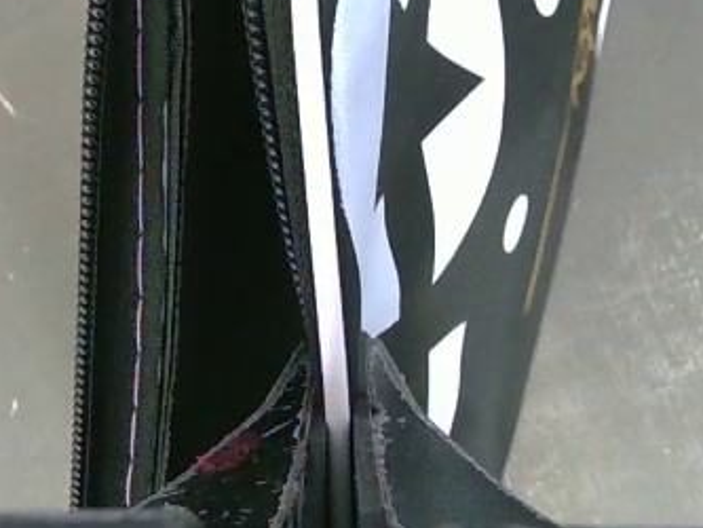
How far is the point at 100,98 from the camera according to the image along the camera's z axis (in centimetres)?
10.7

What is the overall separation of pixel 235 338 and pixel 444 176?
0.167 feet

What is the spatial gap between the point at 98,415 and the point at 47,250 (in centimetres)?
23.8

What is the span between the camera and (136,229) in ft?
0.373

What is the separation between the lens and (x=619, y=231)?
0.954 feet

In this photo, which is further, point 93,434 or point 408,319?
point 408,319

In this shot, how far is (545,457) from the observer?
11.88 inches

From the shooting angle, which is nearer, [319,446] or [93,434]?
[319,446]

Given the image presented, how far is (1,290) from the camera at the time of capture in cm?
34.5

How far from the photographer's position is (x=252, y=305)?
128 millimetres

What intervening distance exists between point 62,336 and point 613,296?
0.217m

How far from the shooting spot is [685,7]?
28.1cm

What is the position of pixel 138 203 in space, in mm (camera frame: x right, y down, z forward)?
(-29, -8, 112)

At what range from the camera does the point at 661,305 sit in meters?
0.290

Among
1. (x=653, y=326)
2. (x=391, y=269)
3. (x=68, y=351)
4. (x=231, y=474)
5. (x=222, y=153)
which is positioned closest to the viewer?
(x=231, y=474)

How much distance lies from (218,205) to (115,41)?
2.7 cm

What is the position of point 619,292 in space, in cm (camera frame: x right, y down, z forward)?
(9.5, 1.0, 29.2)

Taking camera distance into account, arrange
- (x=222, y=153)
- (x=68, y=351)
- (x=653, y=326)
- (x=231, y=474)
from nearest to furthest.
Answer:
(x=231, y=474) → (x=222, y=153) → (x=653, y=326) → (x=68, y=351)

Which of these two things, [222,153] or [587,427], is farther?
[587,427]

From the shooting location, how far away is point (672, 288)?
0.946 feet

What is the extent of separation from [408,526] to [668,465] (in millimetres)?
250

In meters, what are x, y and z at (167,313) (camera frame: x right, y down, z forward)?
(-0.026, 0.007, 0.118)

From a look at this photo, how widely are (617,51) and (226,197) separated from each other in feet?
0.696
